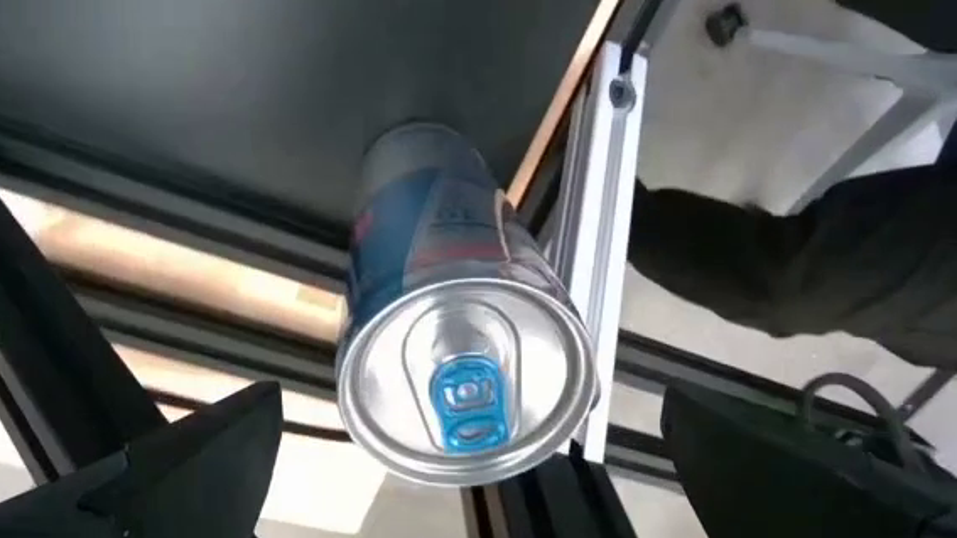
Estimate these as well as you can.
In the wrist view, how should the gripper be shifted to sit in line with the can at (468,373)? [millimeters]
left by 1 millimetre / up by 6 millimetres
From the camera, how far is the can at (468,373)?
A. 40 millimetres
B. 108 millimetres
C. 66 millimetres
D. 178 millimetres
B
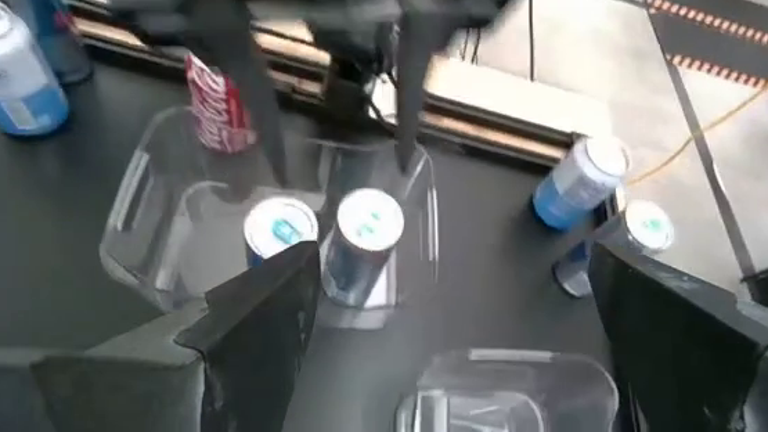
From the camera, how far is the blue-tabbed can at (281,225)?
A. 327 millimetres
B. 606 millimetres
A
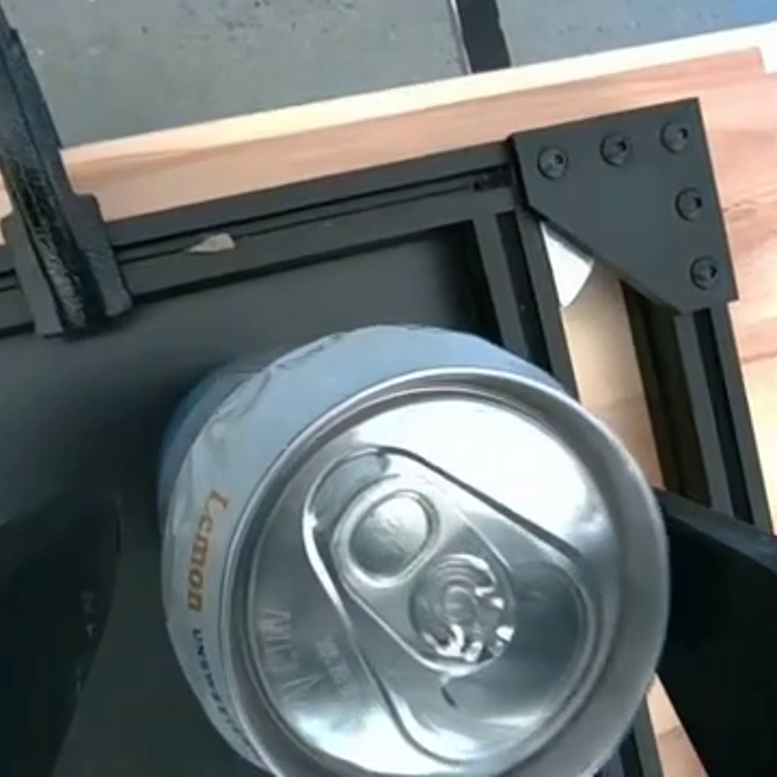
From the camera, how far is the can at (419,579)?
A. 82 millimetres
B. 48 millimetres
A
